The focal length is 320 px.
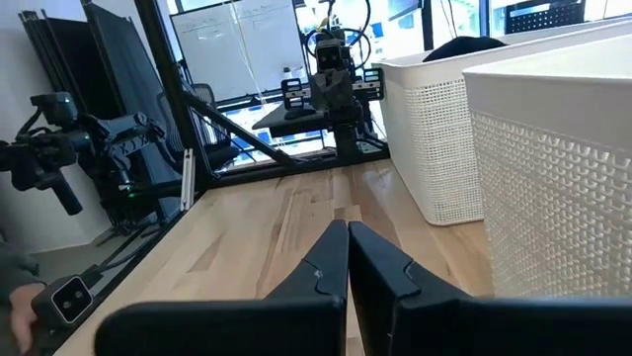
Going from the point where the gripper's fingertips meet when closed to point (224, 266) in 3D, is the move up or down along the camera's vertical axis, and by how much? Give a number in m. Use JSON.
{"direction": "down", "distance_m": 0.107}

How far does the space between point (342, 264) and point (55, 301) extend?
0.452m

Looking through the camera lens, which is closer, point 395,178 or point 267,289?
point 267,289

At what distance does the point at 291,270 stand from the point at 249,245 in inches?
4.55

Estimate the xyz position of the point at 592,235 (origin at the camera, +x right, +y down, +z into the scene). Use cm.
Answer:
(12.9, 2.7, 15.0)

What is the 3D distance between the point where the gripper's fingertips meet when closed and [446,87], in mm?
310

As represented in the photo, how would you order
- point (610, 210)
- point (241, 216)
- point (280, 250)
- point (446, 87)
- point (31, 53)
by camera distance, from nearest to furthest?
1. point (610, 210)
2. point (446, 87)
3. point (280, 250)
4. point (241, 216)
5. point (31, 53)

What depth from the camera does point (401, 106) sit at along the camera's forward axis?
1.363 ft

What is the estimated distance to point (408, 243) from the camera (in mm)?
423

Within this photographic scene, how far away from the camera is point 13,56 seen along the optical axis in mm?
2507

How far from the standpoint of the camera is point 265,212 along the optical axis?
616 millimetres

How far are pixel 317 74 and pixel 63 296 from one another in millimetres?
476

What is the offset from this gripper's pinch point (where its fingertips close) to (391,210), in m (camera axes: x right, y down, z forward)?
(0.102, 0.031, 0.408)

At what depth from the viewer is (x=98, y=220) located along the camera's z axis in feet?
9.948

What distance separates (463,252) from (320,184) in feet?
1.188

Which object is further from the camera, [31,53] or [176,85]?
[31,53]

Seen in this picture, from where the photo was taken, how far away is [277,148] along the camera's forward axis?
0.787 meters

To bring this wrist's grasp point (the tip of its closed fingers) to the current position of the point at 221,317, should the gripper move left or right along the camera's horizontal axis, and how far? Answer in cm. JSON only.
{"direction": "left", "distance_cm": 2.2}

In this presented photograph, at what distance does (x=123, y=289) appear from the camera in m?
0.451

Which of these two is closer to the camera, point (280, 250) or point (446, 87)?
point (446, 87)

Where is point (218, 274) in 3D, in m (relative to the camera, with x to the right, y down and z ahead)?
(-0.144, 0.132, 0.445)

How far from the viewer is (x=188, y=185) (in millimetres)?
737

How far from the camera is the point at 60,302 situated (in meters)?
0.377

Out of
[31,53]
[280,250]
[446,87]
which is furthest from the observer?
[31,53]

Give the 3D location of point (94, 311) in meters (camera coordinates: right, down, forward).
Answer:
(-0.298, 0.173, 0.414)

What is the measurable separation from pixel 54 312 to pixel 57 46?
3.193 m

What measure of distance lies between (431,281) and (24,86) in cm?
355.9
